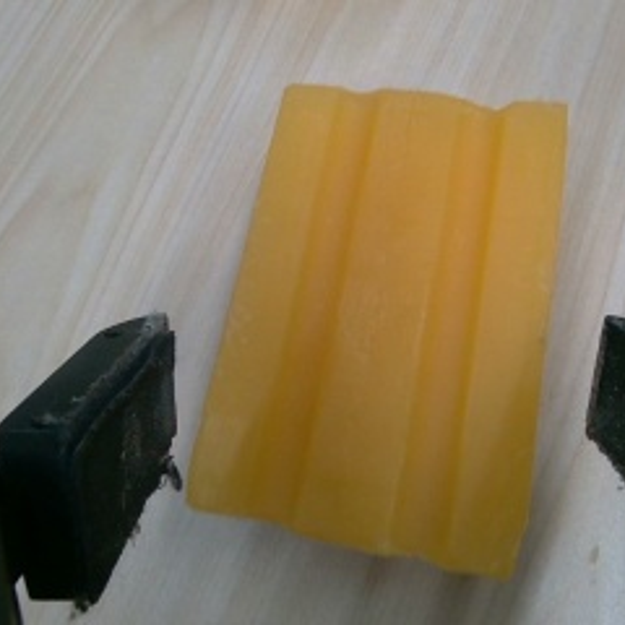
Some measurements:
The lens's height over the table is 15.2 centimetres.
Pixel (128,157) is 0.0 centimetres above the table.
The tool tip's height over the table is 4.0 centimetres.
